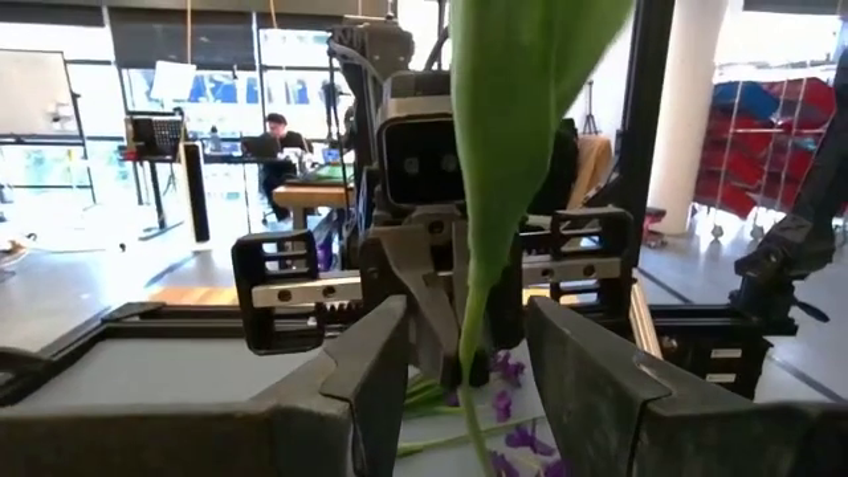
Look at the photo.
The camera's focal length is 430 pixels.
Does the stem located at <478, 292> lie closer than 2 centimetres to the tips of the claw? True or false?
true

